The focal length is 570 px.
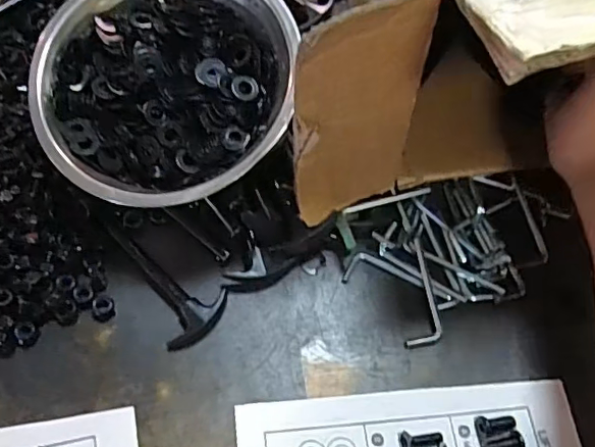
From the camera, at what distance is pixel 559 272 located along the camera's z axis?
43.6 centimetres

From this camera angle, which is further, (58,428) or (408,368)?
(408,368)

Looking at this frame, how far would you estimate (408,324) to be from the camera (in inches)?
16.34

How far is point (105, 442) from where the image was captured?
357 mm

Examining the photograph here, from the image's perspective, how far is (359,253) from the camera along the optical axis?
43.6 centimetres

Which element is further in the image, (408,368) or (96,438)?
(408,368)

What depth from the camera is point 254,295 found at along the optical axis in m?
0.418

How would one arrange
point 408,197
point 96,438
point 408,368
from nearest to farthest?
point 96,438 → point 408,368 → point 408,197

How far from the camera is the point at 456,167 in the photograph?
47.7 cm

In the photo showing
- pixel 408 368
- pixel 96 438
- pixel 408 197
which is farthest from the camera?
pixel 408 197

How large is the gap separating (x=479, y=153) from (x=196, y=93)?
0.232m

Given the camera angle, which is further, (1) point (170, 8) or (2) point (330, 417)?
(1) point (170, 8)

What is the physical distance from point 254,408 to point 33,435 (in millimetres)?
149

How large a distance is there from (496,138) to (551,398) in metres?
0.209

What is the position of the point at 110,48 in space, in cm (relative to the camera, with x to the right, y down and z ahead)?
(-13.7, -12.6, 41.7)

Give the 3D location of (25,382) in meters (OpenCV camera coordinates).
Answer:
(-0.190, 0.110, 0.377)

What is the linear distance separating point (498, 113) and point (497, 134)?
0.018 meters

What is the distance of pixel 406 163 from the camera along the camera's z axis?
0.474m

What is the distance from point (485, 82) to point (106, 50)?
0.306 meters

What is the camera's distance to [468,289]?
42.7 centimetres

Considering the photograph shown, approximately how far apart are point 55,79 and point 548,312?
0.391 metres

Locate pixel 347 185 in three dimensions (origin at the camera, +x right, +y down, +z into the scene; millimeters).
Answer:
(35, -26, 412)

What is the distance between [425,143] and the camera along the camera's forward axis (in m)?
0.484
